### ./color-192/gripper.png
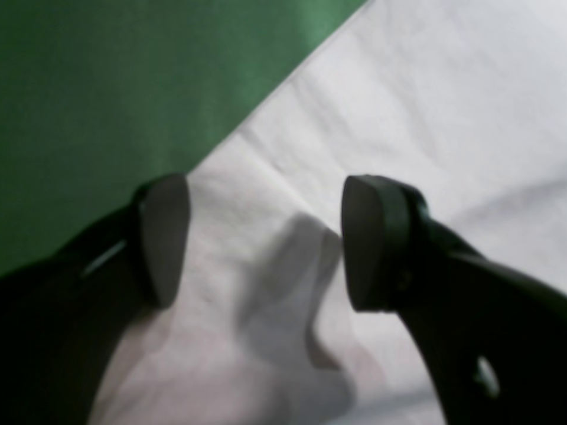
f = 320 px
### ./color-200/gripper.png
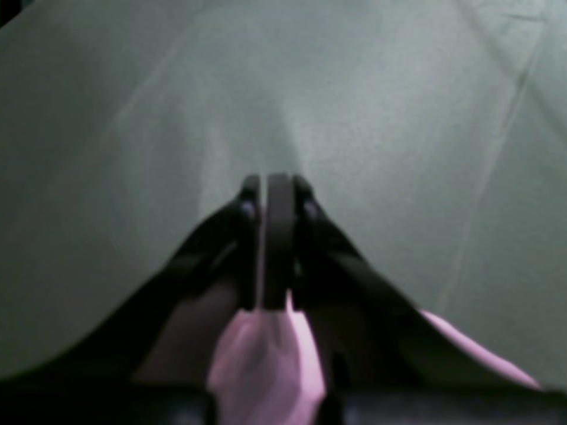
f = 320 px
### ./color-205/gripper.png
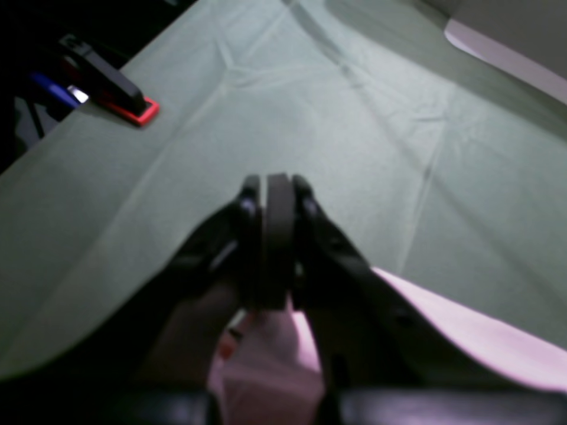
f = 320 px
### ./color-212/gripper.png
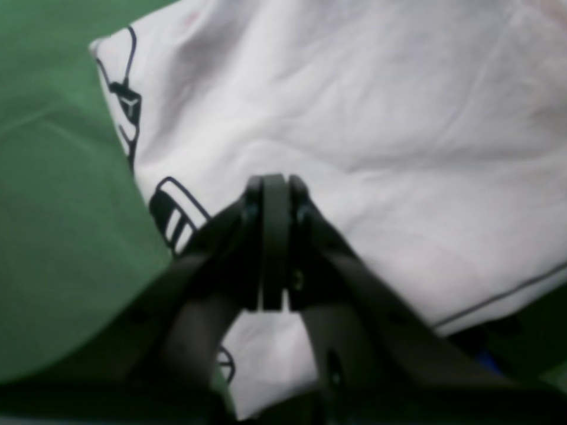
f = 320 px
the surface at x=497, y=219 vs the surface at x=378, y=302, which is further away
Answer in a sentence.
It's the surface at x=497, y=219.
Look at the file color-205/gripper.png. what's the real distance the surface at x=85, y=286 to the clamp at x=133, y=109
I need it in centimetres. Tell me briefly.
About 16.8 cm apart.
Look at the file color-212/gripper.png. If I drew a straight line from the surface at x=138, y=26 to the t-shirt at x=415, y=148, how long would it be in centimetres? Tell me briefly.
Roughly 15.4 cm.
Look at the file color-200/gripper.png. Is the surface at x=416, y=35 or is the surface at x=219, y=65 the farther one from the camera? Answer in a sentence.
I think the surface at x=416, y=35.
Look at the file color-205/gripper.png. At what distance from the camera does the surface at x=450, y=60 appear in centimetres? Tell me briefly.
Roughly 44.7 cm.
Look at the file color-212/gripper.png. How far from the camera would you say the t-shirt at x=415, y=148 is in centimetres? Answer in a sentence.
It's roughly 15.3 cm from the lens.
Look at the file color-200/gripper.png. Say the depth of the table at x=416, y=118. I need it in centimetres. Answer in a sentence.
It's roughly 24.7 cm from the lens.
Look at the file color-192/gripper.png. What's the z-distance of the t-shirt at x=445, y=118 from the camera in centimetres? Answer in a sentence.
I'd say 15.9 cm.
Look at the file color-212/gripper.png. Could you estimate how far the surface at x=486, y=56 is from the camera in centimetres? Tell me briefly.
15.5 cm, roughly.
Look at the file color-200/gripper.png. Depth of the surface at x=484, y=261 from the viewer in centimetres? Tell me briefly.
About 21.5 cm from the camera.
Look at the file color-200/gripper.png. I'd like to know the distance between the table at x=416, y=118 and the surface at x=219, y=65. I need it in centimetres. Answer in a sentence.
I get 15.1 cm.
